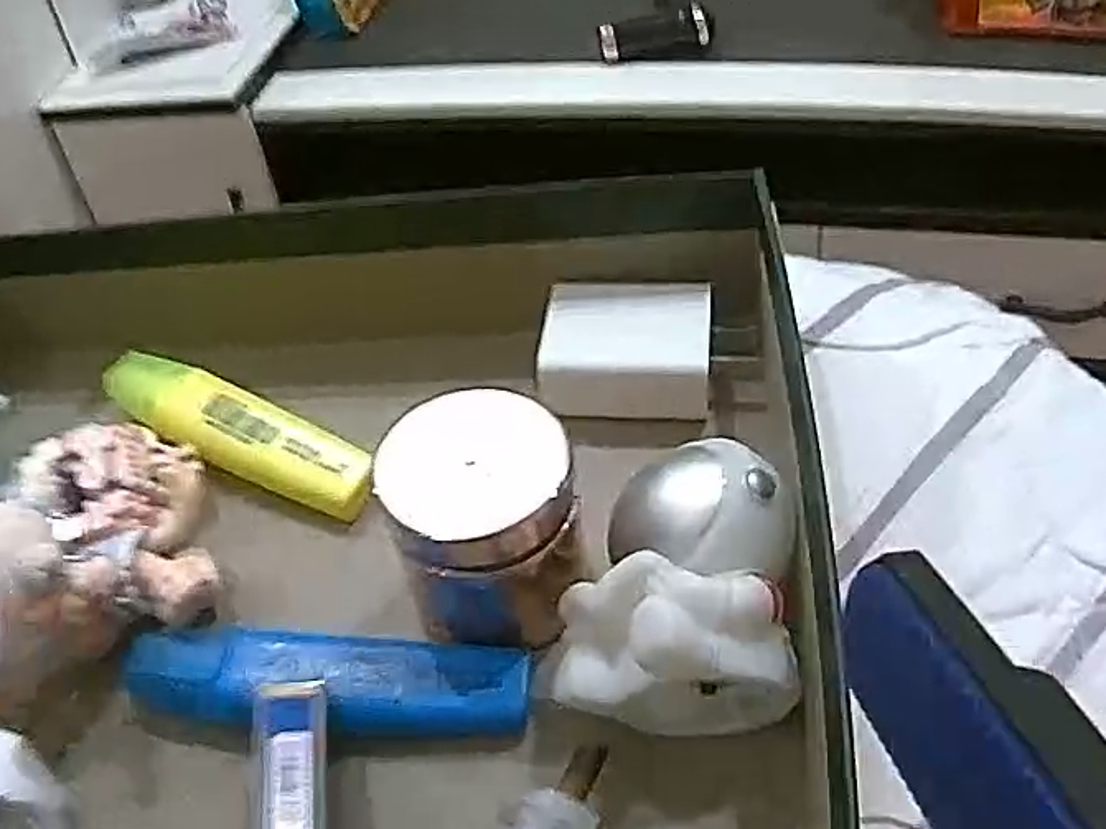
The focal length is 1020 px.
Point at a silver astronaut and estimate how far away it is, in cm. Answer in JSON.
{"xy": [689, 595], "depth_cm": 18.6}
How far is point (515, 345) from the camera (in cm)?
31.9
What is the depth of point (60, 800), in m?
0.21
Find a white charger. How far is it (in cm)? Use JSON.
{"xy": [627, 346], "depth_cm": 28.0}
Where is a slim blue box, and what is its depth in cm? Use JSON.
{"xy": [289, 826], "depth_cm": 18.8}
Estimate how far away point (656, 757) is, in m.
0.21
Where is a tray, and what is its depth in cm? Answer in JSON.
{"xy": [829, 727], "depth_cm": 16.4}
